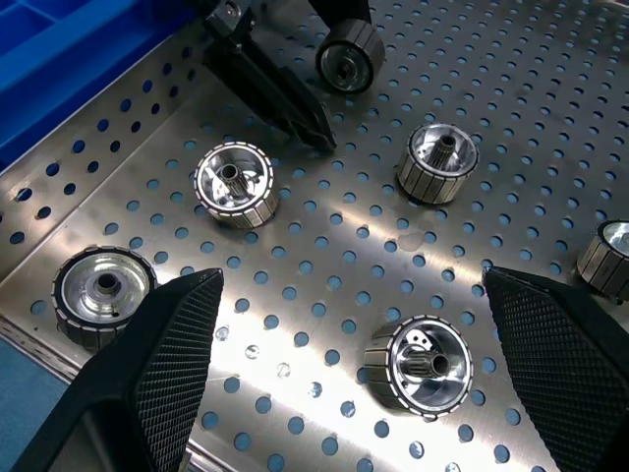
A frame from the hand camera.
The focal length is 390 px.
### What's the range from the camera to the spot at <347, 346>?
17.7 cm

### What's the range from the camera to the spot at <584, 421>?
6.5 cm

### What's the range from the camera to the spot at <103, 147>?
19.6 cm

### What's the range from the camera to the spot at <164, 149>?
21.9 cm

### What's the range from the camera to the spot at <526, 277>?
8.8 cm

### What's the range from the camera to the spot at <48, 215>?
18.6 cm

